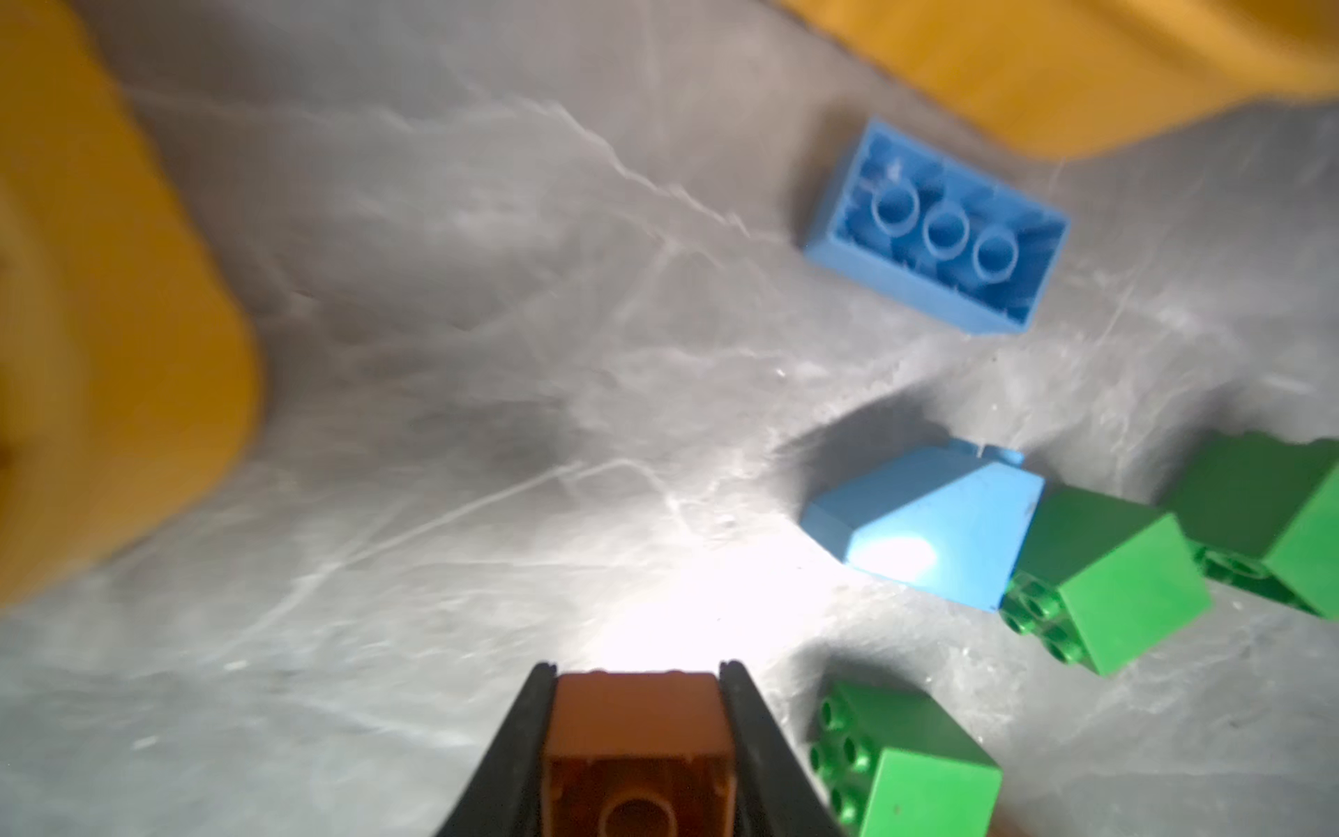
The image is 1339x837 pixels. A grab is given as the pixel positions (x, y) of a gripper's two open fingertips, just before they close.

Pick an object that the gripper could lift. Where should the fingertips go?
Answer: [[857, 605], [946, 379]]

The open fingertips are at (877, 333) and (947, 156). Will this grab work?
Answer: Yes

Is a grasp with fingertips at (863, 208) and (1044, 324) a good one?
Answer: No

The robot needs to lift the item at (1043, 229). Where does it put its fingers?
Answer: [[866, 377], [958, 111]]

